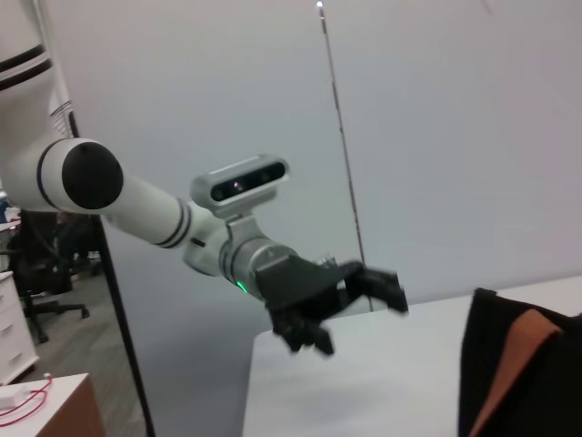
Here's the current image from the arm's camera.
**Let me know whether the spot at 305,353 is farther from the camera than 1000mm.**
No.

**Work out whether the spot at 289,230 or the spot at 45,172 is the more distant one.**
The spot at 289,230.

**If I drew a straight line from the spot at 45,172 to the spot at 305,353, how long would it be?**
425mm.

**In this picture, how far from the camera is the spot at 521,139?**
839mm.

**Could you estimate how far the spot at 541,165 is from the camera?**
846mm.

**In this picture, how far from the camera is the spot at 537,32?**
811mm.

